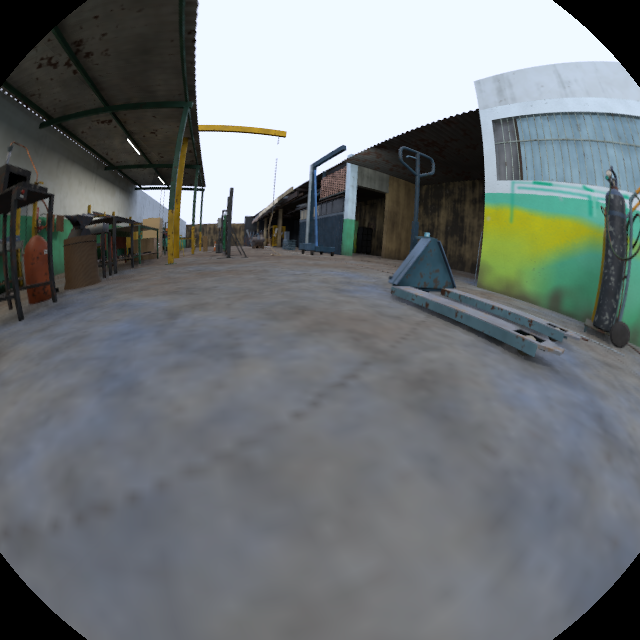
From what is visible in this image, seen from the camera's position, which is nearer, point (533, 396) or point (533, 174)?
point (533, 396)

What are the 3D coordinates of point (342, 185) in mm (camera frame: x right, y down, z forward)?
(909, -5434, 8554)

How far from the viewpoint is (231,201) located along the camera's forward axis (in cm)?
451.1

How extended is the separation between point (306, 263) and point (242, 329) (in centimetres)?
328.8

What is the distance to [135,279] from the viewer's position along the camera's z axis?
78.31 inches

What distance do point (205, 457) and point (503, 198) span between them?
12.881ft

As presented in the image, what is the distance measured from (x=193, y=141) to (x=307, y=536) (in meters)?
7.327

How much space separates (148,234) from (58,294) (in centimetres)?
613.1

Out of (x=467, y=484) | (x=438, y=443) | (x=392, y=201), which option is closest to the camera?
(x=467, y=484)

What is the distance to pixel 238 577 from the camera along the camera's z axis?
13.8cm

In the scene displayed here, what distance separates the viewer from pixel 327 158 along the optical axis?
20.507ft

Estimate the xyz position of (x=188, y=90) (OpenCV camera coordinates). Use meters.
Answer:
(-2.372, -4.140, 2.370)

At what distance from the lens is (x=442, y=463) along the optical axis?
0.316 meters

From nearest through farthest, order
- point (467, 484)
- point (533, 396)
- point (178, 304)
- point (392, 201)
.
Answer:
point (467, 484) → point (533, 396) → point (178, 304) → point (392, 201)

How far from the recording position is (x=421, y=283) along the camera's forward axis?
166.1 centimetres

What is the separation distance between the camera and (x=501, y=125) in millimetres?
1926

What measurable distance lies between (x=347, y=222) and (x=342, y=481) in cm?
920.3

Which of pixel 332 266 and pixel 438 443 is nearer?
pixel 438 443

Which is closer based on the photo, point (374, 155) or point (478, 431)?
point (478, 431)

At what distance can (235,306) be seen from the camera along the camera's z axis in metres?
1.162

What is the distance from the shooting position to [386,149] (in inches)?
238.37

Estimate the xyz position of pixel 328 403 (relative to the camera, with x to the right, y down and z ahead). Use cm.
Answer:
(1.8, 17.7, 48.5)

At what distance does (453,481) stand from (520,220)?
137.48 inches
